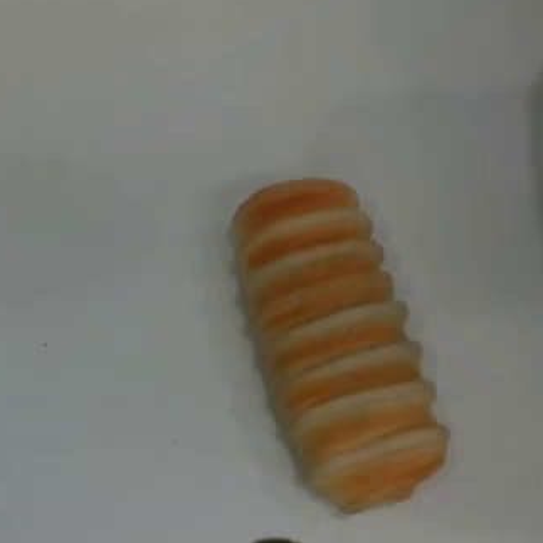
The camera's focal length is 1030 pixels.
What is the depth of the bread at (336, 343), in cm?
44.7
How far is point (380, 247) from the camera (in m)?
0.480
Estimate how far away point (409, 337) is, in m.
0.468
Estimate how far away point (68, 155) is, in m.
0.498
